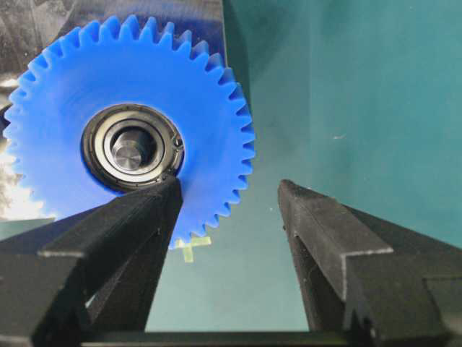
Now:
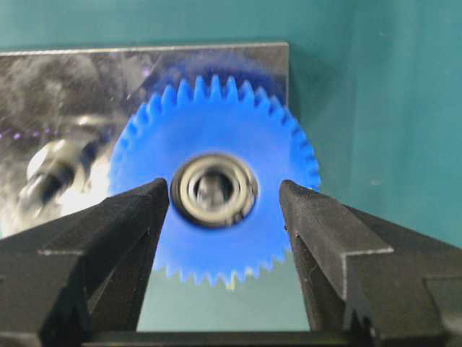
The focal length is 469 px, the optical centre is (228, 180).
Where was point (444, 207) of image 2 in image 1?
[414, 160]
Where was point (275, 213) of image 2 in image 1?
[207, 172]
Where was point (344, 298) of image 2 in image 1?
on the gripper
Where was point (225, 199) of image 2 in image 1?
[147, 159]
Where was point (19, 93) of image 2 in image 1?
out of view
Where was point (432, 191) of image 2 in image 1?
[399, 143]
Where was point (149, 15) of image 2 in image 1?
out of view
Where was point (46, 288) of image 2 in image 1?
on the gripper
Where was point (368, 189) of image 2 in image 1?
[329, 144]
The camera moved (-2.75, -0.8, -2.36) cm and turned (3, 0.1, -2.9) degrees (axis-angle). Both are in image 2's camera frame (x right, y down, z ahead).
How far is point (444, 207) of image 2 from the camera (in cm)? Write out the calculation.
In image 1: (414, 160)
Lens distortion: small
Corrected for the turn = (414, 160) rotated by (-3, -0.1, 2.9) degrees = (413, 194)
Parallax in x = 413 - 444 = -31 px
Pixels from centre = 413 - 228 = 185 px
Depth = (focal length * move right - pixels from centre * move ahead) / parallax = (469 * (-2.75) - 185 * (-2.36)) / (-31) = (-1289.75 - (-436.6)) / (-31) = -853.15 / (-31) = 27.5 cm
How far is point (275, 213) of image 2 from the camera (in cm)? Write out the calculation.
In image 1: (207, 172)
Lens distortion: small
Corrected for the turn = (207, 172) rotated by (-3, -0.1, 2.9) degrees = (206, 195)
Parallax in x = 206 - 275 = -69 px
Pixels from centre = 206 - 228 = -22 px
Depth = (focal length * move right - pixels from centre * move ahead) / parallax = (469 * (-2.75) - (-22) * (-2.36)) / (-69) = (-1289.75 - 51.92) / (-69) = -1341.67 / (-69) = 19.4 cm
